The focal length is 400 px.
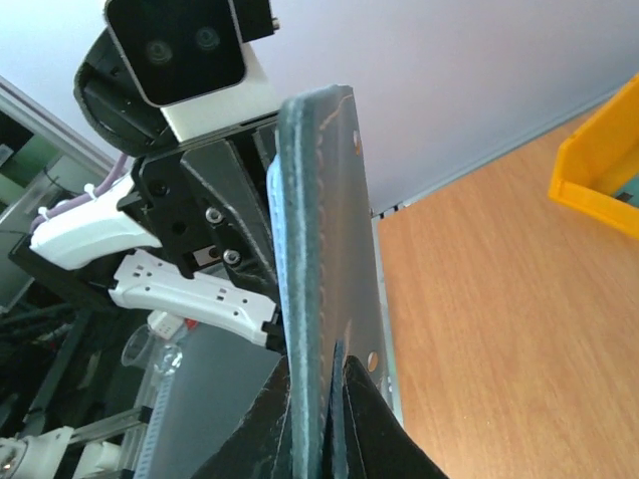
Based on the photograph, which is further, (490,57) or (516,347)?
(490,57)

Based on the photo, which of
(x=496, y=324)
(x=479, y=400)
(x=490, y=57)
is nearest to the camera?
(x=479, y=400)

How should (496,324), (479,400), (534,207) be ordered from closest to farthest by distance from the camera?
(479,400)
(496,324)
(534,207)

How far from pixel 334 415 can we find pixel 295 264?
30 mm

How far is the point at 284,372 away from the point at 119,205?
28.0cm

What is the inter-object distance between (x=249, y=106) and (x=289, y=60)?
1.466 feet

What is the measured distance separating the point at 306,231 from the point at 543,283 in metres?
0.469

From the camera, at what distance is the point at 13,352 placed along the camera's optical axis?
9.479ft

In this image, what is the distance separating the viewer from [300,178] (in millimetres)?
65

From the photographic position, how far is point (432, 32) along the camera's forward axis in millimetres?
541

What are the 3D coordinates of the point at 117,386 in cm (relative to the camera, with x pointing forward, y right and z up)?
(257.0, -133.0, -96.3)

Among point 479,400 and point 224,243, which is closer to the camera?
point 224,243

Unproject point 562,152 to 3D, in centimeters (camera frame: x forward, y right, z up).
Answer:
(44.8, 27.7, 10.0)

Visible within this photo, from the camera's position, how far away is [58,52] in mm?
560

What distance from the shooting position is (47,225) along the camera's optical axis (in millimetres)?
398

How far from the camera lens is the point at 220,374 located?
2.380 ft

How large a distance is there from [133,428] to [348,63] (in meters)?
0.794

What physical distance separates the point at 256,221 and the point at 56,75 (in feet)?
2.093

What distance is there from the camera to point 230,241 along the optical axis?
169 millimetres

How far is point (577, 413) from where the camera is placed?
0.364 meters

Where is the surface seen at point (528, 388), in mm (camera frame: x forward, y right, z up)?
(401, 213, -151)

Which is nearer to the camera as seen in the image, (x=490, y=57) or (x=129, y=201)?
(x=129, y=201)

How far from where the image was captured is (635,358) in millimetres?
360
